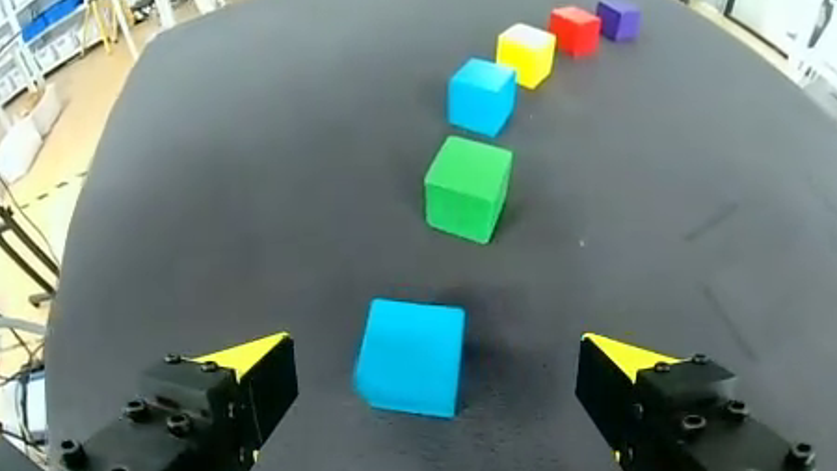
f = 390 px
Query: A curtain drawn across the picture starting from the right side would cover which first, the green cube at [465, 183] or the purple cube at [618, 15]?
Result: the purple cube
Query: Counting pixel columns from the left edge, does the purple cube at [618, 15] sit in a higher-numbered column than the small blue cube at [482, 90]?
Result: yes
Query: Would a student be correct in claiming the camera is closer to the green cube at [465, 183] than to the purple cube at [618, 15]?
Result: yes
